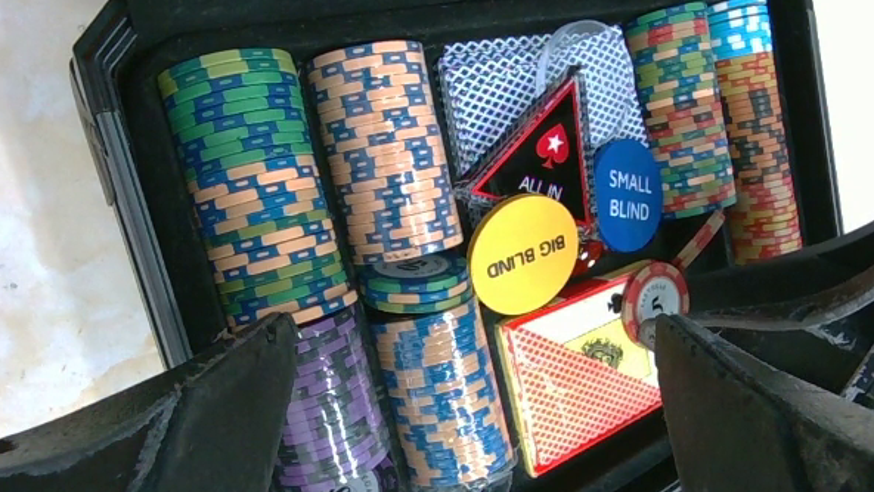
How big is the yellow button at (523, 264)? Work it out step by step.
True size ≈ 4.6 cm
Endpoints: (523, 195), (523, 312)
Apparent size = 312 - 195 = 117 px
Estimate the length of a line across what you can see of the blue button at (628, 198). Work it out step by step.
True size ≈ 4.8 cm
Endpoints: (628, 139), (628, 251)
Apparent size = 251 - 139 = 112 px
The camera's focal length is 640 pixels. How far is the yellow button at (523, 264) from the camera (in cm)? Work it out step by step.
Depth = focal length · true size / apparent size = 640 · 4.6 / 117 = 25.2 cm
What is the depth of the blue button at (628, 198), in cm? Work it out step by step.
Depth = focal length · true size / apparent size = 640 · 4.8 / 112 = 27.4 cm
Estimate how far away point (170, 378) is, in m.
0.102
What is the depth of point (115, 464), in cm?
7.4
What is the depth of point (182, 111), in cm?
17.4
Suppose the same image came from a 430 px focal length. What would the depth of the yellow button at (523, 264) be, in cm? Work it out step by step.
Depth = focal length · true size / apparent size = 430 · 4.6 / 117 = 16.9 cm
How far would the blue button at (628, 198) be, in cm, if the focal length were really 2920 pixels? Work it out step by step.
Depth = focal length · true size / apparent size = 2920 · 4.8 / 112 = 125.1 cm
